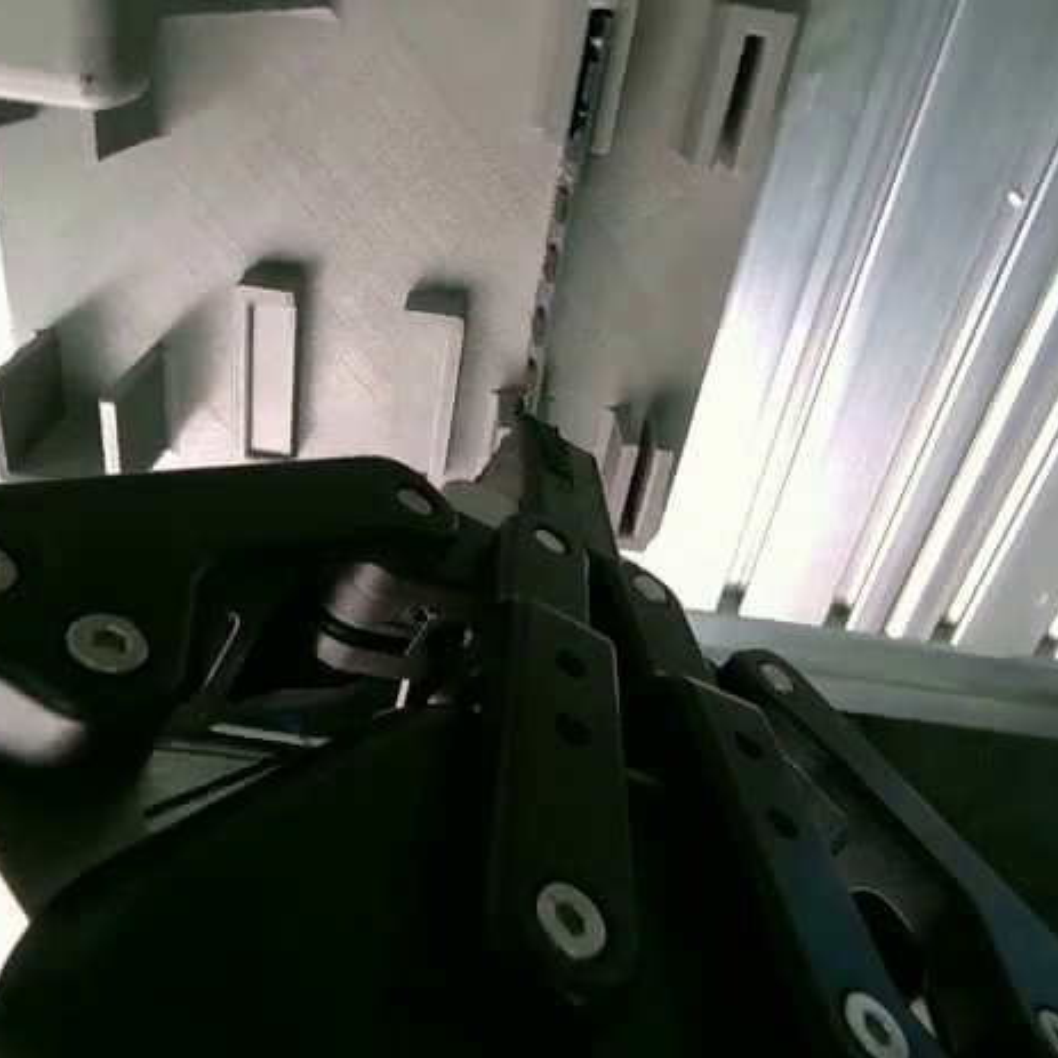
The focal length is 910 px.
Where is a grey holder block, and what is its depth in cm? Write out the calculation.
Location: (748, 39)
Edges: (697, 75), (779, 94)
Size in the image = sqrt((779 - 697)^2 + (94 - 75)^2) = 84 px
Actual size: about 2.0 cm
Distance from the camera = focal length * actual size / size in the image = 910 * 2.0 / 84 = 21.7 cm
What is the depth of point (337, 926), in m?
0.065
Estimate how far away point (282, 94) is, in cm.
23.3
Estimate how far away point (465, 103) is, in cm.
23.2
